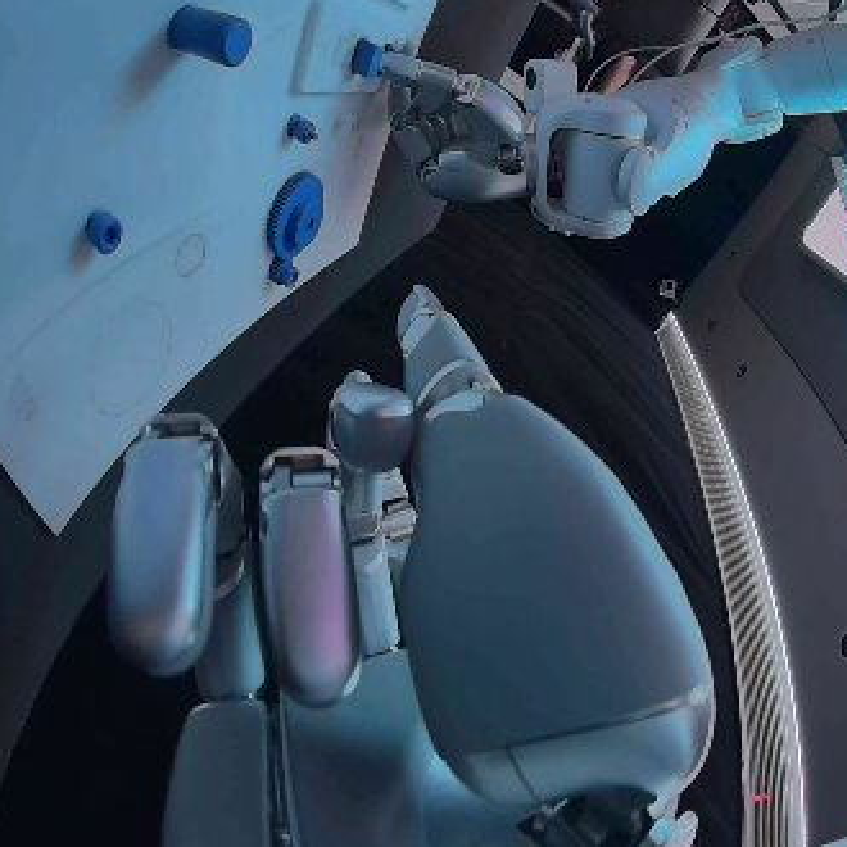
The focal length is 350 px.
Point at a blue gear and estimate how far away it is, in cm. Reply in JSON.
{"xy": [296, 216], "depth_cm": 23.1}
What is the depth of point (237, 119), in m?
0.14
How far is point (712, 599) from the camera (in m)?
1.35
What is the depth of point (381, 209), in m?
0.43
